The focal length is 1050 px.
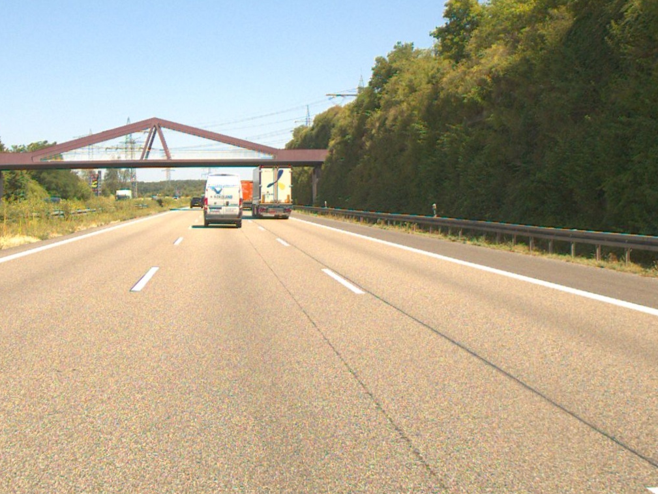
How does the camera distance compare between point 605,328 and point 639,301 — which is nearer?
point 605,328

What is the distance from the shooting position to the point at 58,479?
19.0ft

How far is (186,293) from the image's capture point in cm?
1687

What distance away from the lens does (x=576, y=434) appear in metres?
7.19

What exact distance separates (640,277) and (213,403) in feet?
50.6

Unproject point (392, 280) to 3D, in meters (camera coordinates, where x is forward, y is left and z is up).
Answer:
(20.07, -1.20, -0.60)

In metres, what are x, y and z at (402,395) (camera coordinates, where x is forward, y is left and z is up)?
(8.35, -0.57, -1.10)

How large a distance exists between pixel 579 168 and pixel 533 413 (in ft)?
99.5

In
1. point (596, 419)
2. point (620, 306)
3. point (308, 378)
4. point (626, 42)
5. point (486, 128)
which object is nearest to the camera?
point (596, 419)

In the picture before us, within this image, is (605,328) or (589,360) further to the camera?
(605,328)

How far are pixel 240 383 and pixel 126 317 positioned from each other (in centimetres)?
488

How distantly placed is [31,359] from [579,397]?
16.1ft

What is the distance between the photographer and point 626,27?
35.5m

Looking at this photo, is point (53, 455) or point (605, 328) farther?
point (605, 328)

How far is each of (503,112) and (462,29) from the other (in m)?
17.0

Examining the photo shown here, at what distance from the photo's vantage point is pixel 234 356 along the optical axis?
402 inches

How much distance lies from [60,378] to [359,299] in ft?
26.4

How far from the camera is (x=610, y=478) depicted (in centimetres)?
602

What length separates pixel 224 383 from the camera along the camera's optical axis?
8749 mm

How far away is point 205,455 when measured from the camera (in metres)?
6.25

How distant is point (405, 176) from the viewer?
2830 inches

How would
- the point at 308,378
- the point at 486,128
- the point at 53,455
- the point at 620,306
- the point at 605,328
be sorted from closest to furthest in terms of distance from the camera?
1. the point at 53,455
2. the point at 308,378
3. the point at 605,328
4. the point at 620,306
5. the point at 486,128

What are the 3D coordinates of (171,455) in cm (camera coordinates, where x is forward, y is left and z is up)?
(629, 94, -119)
